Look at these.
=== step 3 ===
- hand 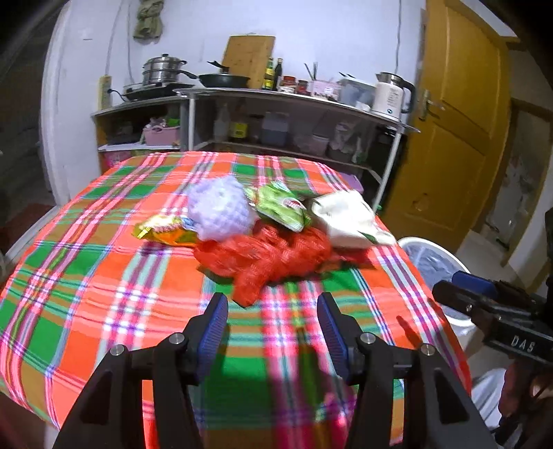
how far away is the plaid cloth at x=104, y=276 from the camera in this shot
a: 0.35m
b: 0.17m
b
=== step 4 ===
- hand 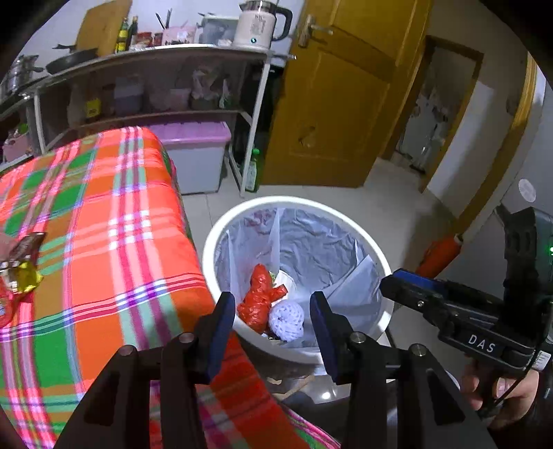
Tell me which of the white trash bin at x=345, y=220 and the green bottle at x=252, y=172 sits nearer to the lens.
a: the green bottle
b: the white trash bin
b
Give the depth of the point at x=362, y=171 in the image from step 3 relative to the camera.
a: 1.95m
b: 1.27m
b
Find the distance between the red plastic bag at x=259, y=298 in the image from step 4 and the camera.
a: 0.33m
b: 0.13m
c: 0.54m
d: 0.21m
a
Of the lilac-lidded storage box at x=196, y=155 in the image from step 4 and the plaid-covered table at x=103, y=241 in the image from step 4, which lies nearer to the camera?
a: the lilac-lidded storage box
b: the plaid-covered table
b
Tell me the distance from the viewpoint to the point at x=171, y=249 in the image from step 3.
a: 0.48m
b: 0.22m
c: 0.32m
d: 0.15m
b
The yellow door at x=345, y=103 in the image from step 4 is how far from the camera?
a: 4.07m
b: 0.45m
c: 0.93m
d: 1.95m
c
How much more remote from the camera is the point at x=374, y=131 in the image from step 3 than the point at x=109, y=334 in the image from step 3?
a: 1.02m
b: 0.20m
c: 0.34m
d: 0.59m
a
